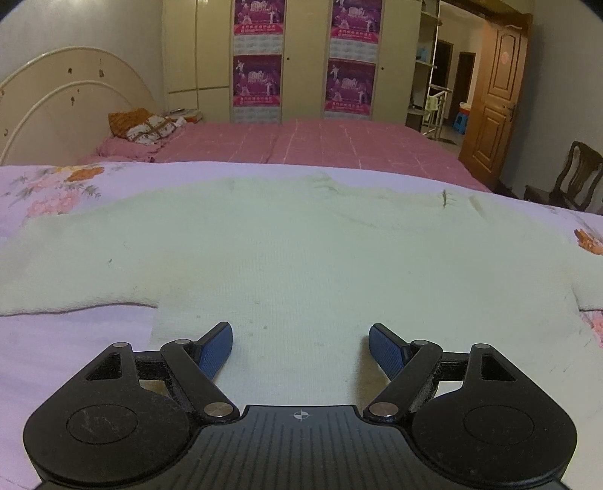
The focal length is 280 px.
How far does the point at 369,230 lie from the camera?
0.695 ft

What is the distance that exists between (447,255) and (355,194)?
115 mm

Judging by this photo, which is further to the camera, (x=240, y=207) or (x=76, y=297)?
(x=240, y=207)

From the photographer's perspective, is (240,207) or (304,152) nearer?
(240,207)

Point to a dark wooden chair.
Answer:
[569, 181]

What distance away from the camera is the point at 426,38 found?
1.833 m

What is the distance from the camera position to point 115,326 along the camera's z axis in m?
0.139

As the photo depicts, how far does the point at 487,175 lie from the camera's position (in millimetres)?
2396

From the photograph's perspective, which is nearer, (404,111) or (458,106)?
(404,111)

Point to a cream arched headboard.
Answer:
(72, 102)

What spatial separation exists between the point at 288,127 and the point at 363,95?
101.3cm

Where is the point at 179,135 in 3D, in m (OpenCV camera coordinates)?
(-0.734, -0.774, 1.475)

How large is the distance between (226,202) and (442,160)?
133.7cm

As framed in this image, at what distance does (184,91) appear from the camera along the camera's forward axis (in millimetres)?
1861

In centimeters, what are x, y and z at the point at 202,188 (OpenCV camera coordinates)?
(-9.2, -7.1, 25.0)

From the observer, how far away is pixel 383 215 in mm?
230

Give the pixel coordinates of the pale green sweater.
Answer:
[302, 256]

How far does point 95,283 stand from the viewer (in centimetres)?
16.1

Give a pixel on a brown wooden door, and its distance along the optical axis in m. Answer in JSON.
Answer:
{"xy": [496, 102], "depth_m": 2.042}

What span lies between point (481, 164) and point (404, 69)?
1431 mm

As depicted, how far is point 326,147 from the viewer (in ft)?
3.804

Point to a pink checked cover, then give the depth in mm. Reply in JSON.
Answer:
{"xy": [313, 145], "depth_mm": 1170}
